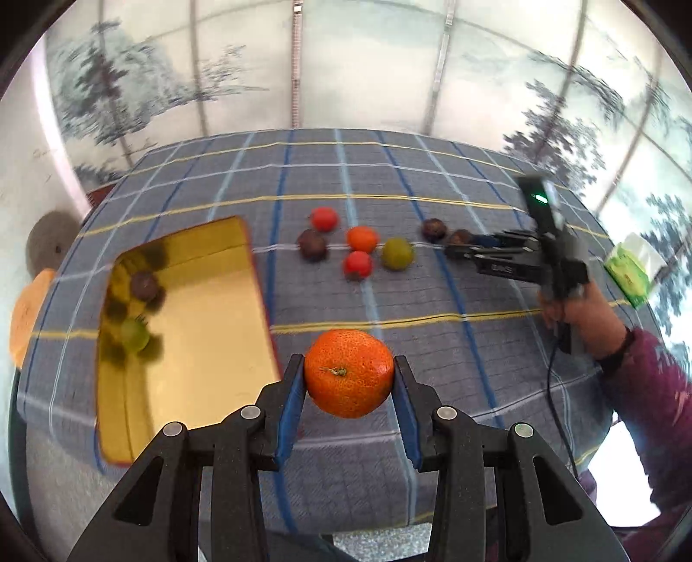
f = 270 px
<question>Need depth of the surface at (338, 273) from the camera. In m, please. Format: JSON</question>
<answer>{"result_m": 0.297}</answer>
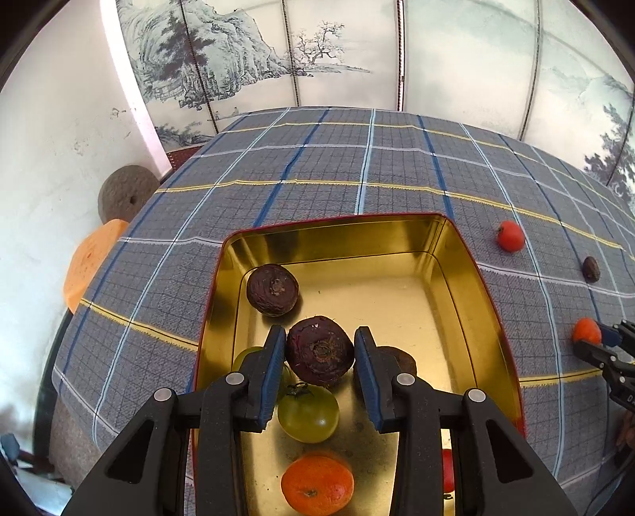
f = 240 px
<question>Need depth of the surface at (423, 214) from the camera. In m, please. Format: JSON</question>
<answer>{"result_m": 0.170}</answer>
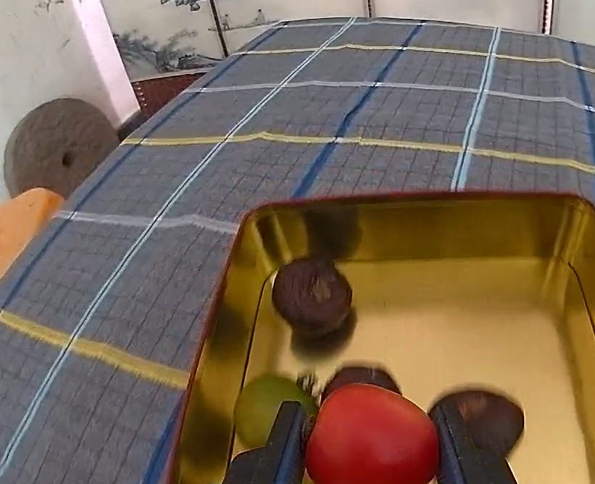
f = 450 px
<question>Need depth of the surface at (179, 323) from the camera. In m, please. Format: JSON</question>
<answer>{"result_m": 0.248}</answer>
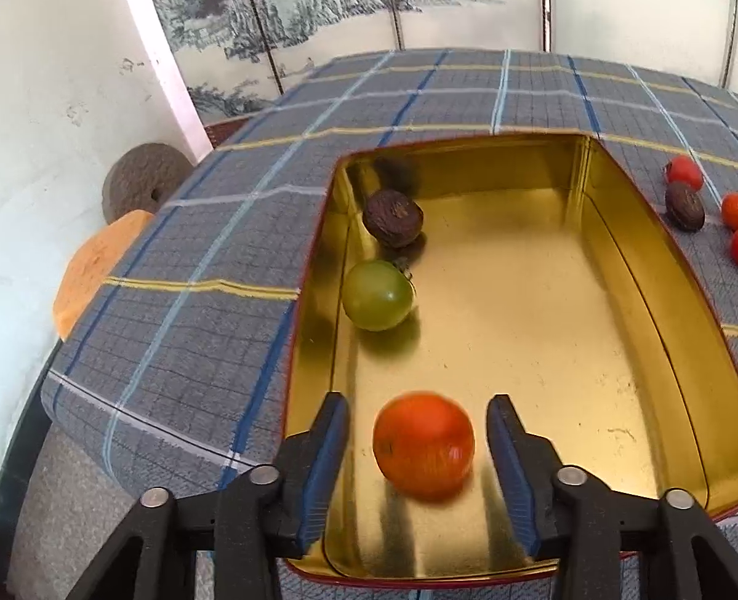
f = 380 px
<question>Need depth of the surface at (250, 41) from the camera. In m, please. Format: JSON</question>
<answer>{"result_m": 1.116}</answer>
